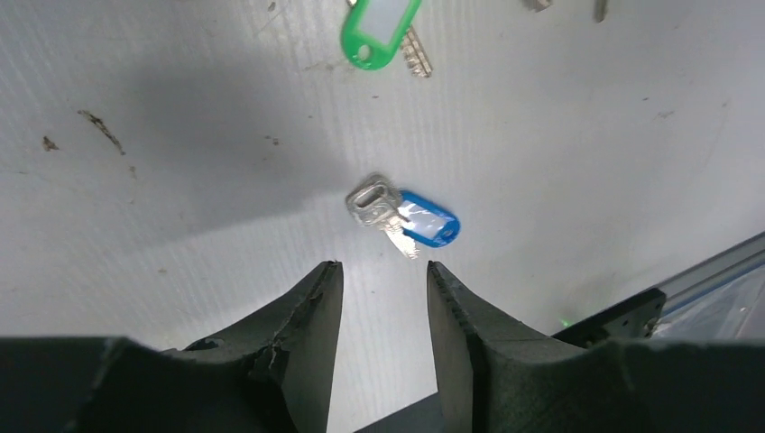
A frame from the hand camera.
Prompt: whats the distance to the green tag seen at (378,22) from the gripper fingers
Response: 91 millimetres.

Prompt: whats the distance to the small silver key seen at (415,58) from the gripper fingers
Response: 87 millimetres.

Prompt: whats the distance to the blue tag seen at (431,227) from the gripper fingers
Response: 60 millimetres.

